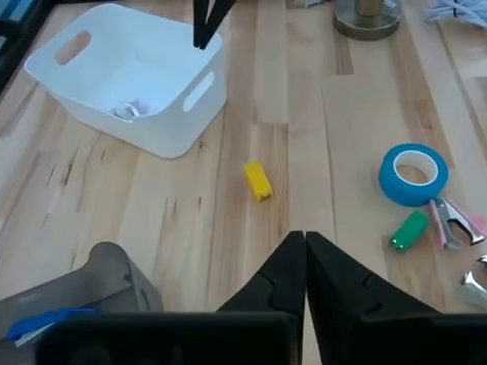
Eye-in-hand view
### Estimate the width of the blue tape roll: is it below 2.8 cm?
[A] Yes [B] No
B

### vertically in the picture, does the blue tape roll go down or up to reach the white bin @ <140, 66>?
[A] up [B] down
A

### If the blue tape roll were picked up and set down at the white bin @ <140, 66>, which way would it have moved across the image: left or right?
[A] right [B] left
B

